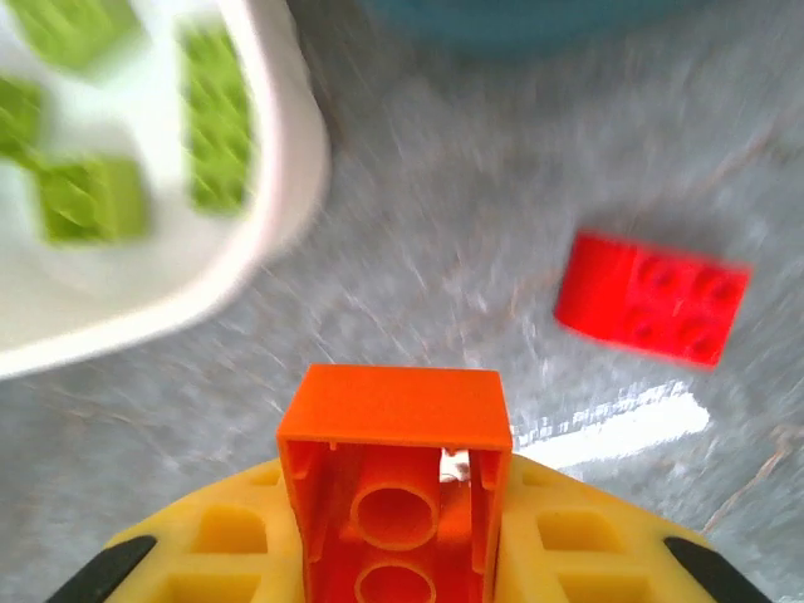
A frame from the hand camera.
Q: Horizontal position check: is the red plastic brick @ x=655, y=300 right or left of the orange plastic brick @ x=392, y=534 in the image?
A: Right.
Q: which way does the orange plastic brick @ x=392, y=534 move in the image to get to the red plastic brick @ x=655, y=300, up or down?
A: Up.
Q: Does sliding the orange plastic brick @ x=392, y=534 across to the red plastic brick @ x=655, y=300 bring it closer to the camera or take it farther from the camera?
A: Farther.
Q: Suppose the fingers open to 5 centimetres. Is the red plastic brick @ x=655, y=300 narrow enough to slip between them? Return a boolean.
A: True
